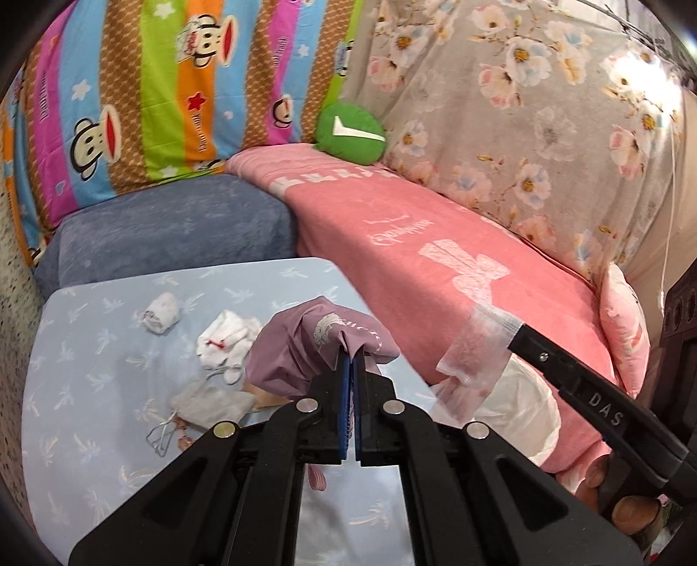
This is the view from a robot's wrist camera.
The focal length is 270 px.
farther item, the surface at [407, 280] vs the surface at [472, 139] - the surface at [472, 139]
the surface at [472, 139] to the surface at [539, 270] straight line - 22.7 in
the surface at [197, 180] camera depth - 31.3 in
camera range to the surface at [433, 432] - 2.6 in
distance camera to the surface at [382, 180] - 39.7 in
farther object (the surface at [361, 181] | the surface at [539, 270]) - the surface at [361, 181]
the surface at [382, 180] ↔ the surface at [197, 180] distance - 28.1 in
